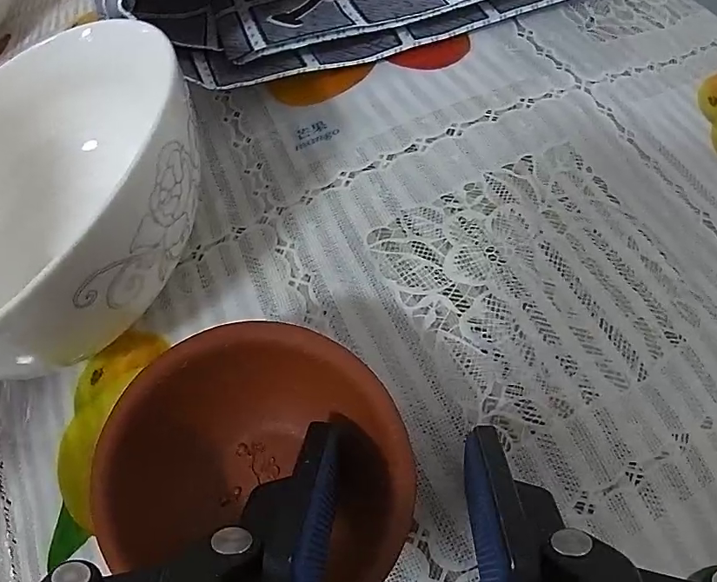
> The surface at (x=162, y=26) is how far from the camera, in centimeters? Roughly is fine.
Around 19 centimeters
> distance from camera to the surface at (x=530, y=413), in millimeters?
Around 124 millimeters
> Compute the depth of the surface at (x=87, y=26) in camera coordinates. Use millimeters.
Around 152 millimeters
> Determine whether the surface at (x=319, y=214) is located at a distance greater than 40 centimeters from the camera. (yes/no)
No
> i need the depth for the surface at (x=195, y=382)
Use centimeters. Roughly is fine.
Around 12 centimeters
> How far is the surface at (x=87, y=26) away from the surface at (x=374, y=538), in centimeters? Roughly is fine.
Around 18 centimeters
